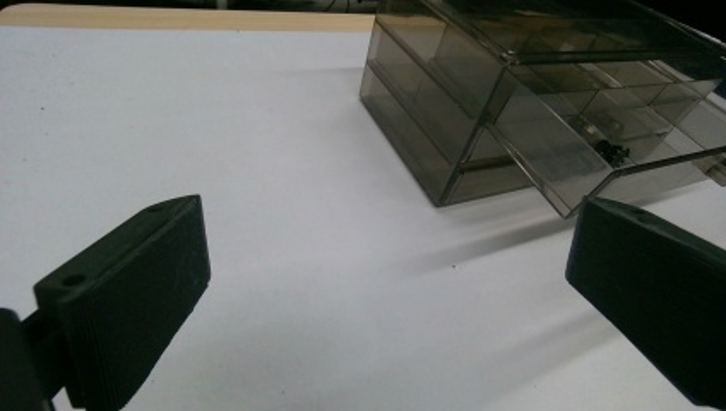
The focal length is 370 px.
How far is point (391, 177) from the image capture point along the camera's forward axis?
264 millimetres

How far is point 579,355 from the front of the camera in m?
0.199

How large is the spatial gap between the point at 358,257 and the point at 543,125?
0.382ft

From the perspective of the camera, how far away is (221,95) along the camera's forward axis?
29.1cm

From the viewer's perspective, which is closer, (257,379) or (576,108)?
(257,379)

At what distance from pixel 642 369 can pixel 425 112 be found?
0.191 m

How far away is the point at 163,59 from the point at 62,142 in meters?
0.119

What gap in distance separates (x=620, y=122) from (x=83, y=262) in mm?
299

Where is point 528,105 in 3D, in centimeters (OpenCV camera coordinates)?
(7.9, -4.8, 17.7)

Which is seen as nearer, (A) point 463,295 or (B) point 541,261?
(A) point 463,295

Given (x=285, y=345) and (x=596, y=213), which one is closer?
(x=596, y=213)

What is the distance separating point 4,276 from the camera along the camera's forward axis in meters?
0.168

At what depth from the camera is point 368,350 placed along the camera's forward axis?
0.584 ft

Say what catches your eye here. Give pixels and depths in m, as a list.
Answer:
- box (446, 95): 0.219 m

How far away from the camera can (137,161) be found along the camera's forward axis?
0.229 meters

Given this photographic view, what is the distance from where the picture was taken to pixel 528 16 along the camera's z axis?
295mm

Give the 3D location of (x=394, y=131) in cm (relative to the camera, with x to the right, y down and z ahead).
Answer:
(2.3, -5.6, 27.8)

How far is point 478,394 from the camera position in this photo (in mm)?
174
